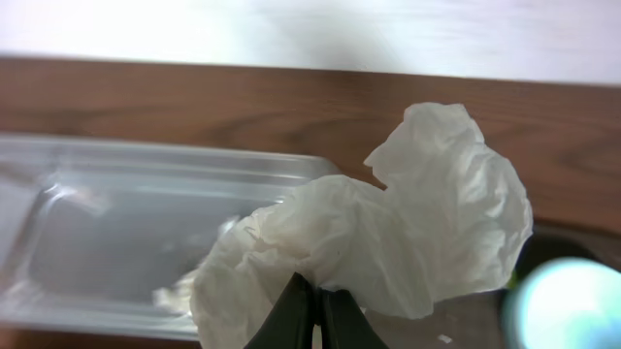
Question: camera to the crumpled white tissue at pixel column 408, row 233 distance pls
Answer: 3.9 inches

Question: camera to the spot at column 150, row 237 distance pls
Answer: 12.7 inches

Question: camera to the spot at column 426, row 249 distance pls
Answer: 3.9 inches

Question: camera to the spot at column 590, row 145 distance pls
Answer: 14.0 inches

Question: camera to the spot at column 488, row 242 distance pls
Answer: 4.0 inches

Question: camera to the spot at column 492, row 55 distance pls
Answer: 14.1 inches

